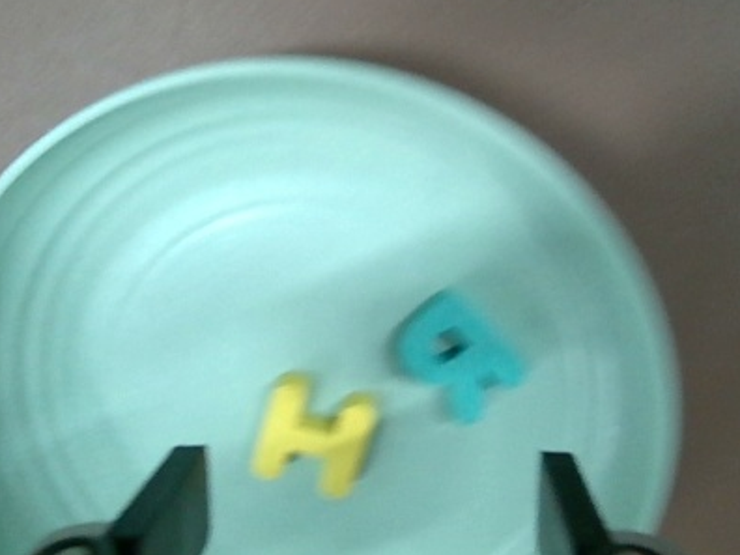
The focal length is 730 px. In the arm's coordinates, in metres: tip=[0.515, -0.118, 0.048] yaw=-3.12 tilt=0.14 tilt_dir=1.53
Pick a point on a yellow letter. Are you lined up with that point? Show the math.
Yellow letter: pixel (290, 432)
Spot straight below the gripper: (384, 404)
Gap right in the image: about -0.026 m
Gap up in the image: about -0.005 m
Image right, in the arm's axes = (cos(yaw), sin(yaw)) = (cos(-3.12), sin(-3.12)) = (-1.000, -0.022)
Image up, in the arm's axes = (-sin(yaw), cos(yaw)) = (0.022, -1.000)
Move = gap right * image right + gap up * image up = -0.026 * (-1.000, -0.022) + (-0.005) * (0.022, -1.000) = (0.026, 0.006) m
Goal = tip + move = (0.515, -0.118) + (0.026, 0.006) = (0.541, -0.112) m
Distance to move = sqrt(0.026^2 + 0.006^2) = 0.027 m
Lined up (within 0.02 m)? 0.027 >= 0.02, so no
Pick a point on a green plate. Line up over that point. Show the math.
Green plate: pixel (240, 223)
Spot straight below the gripper: (384, 404)
Gap right in the image: about -0.038 m
Gap up in the image: about 0.055 m
Image right, in the arm's axes = (cos(yaw), sin(yaw)) = (cos(-3.12), sin(-3.12)) = (-1.000, -0.022)
Image up, in the arm's axes = (-sin(yaw), cos(yaw)) = (0.022, -1.000)
Move = gap right * image right + gap up * image up = -0.038 * (-1.000, -0.022) + 0.055 * (0.022, -1.000) = (0.039, -0.054) m
Goal = tip + move = (0.515, -0.118) + (0.039, -0.054) = (0.554, -0.172) m
Distance to move = sqrt(0.039^2 + (-0.054)^2) = 0.067 m
Lined up before moving (within 0.02 m)? 0.067 >= 0.02, so no
